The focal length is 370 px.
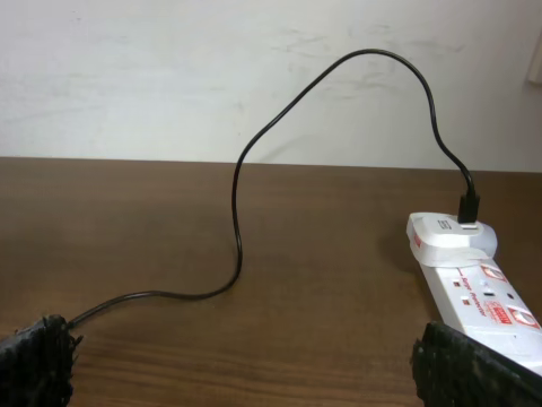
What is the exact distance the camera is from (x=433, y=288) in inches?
13.65

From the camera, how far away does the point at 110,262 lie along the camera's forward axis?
38.8 cm

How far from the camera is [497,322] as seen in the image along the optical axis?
0.28 metres

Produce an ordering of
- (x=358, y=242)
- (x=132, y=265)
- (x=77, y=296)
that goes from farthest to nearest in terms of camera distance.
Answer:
(x=358, y=242) → (x=132, y=265) → (x=77, y=296)

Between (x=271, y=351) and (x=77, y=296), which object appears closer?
(x=271, y=351)

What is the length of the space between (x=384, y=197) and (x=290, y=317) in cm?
26.7

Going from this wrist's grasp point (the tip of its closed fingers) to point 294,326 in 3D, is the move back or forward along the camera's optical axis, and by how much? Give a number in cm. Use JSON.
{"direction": "forward", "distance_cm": 22.5}

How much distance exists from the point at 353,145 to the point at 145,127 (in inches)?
13.70

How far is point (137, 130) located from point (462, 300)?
528 millimetres

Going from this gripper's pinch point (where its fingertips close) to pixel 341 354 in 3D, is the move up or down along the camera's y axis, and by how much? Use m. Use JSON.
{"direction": "down", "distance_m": 0.086}

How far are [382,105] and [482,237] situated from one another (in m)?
0.29

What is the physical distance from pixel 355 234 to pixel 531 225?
222 mm

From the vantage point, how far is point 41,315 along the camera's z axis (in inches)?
12.57

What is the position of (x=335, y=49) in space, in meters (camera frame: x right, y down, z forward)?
(0.094, -0.225, 0.538)

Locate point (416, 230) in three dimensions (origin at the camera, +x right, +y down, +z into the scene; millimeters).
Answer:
(141, 26, 366)

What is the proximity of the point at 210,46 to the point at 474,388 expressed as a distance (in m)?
0.56

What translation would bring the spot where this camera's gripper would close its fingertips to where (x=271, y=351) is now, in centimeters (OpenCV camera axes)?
(0.6, 8.5, 20.2)

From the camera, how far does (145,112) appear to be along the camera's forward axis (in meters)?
0.59

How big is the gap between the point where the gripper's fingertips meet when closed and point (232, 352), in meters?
0.22

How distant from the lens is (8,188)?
0.54 m

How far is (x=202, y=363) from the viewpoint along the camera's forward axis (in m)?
0.28

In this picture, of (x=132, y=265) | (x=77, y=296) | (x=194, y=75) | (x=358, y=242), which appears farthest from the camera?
(x=194, y=75)

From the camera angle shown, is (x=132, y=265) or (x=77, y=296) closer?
(x=77, y=296)

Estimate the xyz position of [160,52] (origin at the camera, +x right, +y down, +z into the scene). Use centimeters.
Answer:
(-16.9, -23.1, 54.9)

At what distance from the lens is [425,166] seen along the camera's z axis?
614mm

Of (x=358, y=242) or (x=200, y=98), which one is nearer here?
(x=358, y=242)

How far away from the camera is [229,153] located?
62.1 cm
